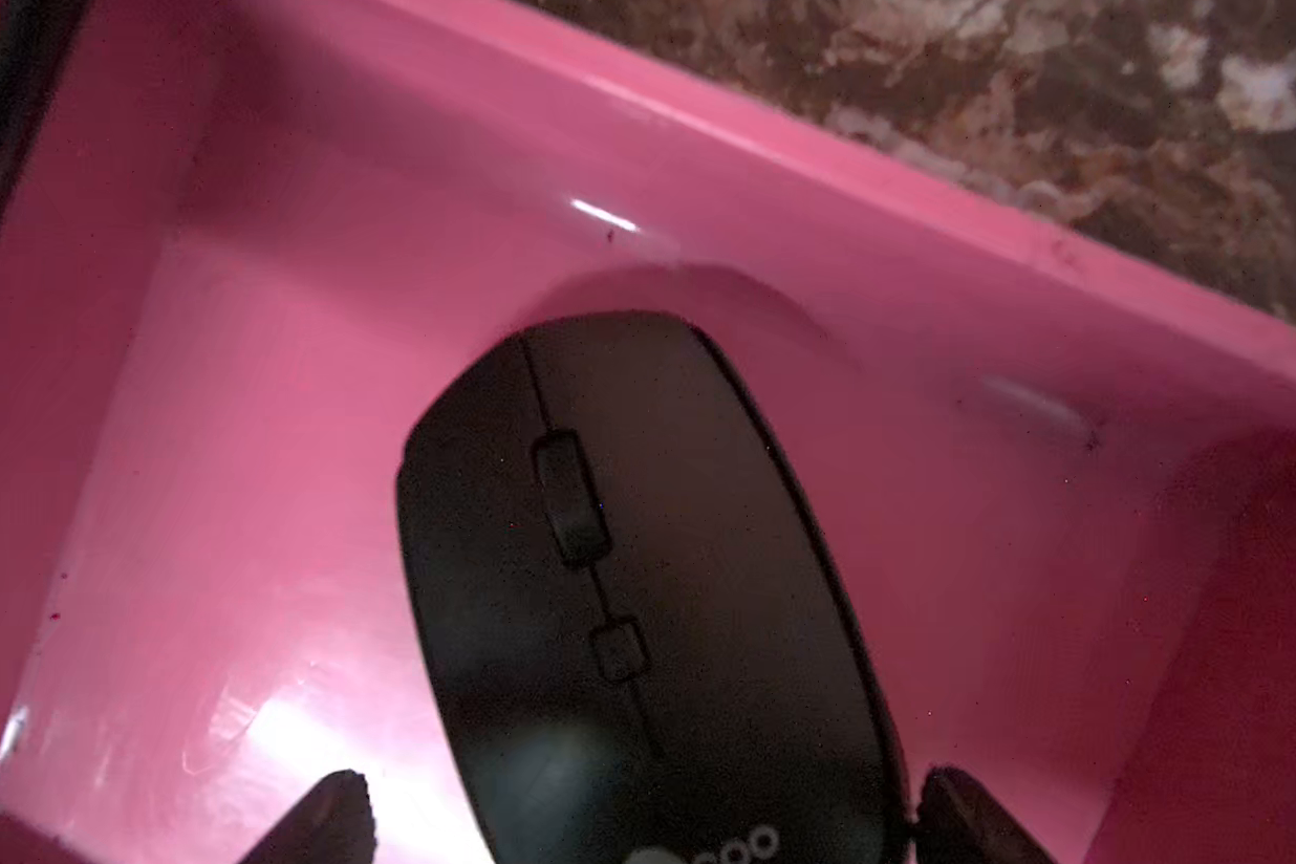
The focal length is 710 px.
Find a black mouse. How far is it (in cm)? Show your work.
Location: (619, 583)
Endpoints: (448, 743), (847, 600)
Apparent span = √((847 − 448)² + (743 − 600)²) = 424 px
True span ≈ 5.6 cm
Distance from the camera = focal length × true span ÷ apparent span = 710 × 5.6 ÷ 424 = 9.4 cm
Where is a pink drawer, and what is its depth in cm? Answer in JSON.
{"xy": [839, 192], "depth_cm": 8.4}
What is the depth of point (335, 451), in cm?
12.2
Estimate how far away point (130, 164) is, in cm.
10.6
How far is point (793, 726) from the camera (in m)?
0.089
